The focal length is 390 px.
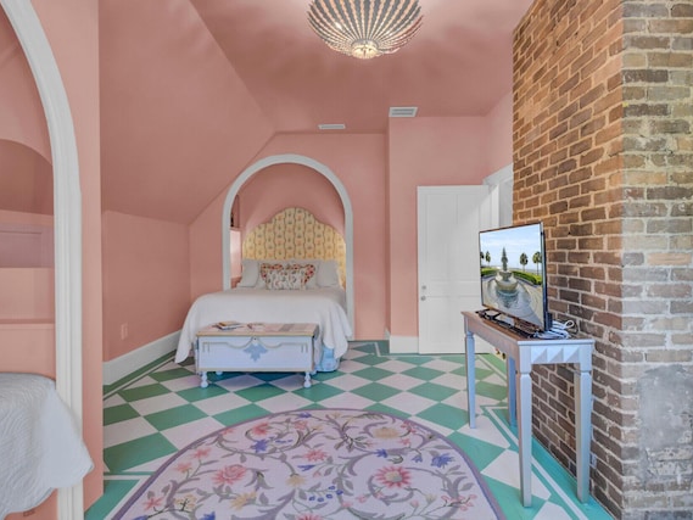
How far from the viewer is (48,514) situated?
171 centimetres

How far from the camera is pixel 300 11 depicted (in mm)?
2645

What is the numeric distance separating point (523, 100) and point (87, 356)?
302cm

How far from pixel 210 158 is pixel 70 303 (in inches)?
117

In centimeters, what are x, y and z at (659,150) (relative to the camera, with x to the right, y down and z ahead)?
(140, -49, 168)

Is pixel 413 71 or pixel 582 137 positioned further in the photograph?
pixel 413 71

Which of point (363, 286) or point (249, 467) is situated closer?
point (249, 467)

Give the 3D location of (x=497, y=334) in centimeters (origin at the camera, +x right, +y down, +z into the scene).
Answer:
(84, 41, 213)

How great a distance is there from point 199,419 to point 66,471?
4.32 feet

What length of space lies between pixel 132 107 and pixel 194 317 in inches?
81.2

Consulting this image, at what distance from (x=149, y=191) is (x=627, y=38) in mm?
3904

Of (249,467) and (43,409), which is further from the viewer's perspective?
(249,467)

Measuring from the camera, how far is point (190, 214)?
5.10m

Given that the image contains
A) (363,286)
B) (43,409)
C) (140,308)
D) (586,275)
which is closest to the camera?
(43,409)

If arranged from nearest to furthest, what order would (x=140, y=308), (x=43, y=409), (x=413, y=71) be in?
1. (x=43, y=409)
2. (x=413, y=71)
3. (x=140, y=308)

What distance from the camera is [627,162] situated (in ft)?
5.52

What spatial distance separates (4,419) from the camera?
4.73 feet

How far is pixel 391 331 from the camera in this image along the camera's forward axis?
4.66 metres

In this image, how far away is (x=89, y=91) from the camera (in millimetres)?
1917

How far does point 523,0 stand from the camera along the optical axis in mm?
2489

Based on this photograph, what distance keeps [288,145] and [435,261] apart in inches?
98.8

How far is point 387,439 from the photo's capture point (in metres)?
2.54

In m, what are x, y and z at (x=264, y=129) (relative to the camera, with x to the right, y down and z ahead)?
(-0.99, -1.59, 4.79)
